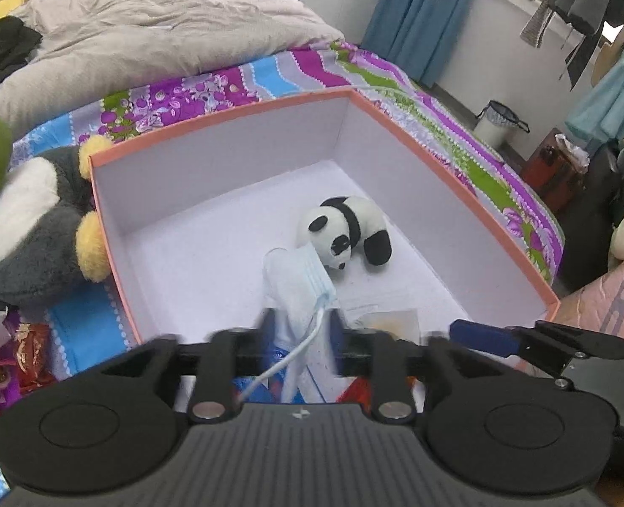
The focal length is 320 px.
Where in the image do you see a panda plush, and how far from the camera (in centimeters)?
Answer: x=345, y=230, 31.0 centimeters
Find the distance between point x=254, y=319 and the camera. Reply in plain English.
Answer: The camera is 30.0 centimeters from point x=254, y=319.
Work out which of point x=545, y=201 and point x=203, y=339 is closer to the camera. Reply in plain English.
Answer: Point x=203, y=339 is closest.
Is the box at x=450, y=180 nearer to the camera than point x=355, y=1, or the other way round? Reply in plain English.
Answer: The box at x=450, y=180 is in front.
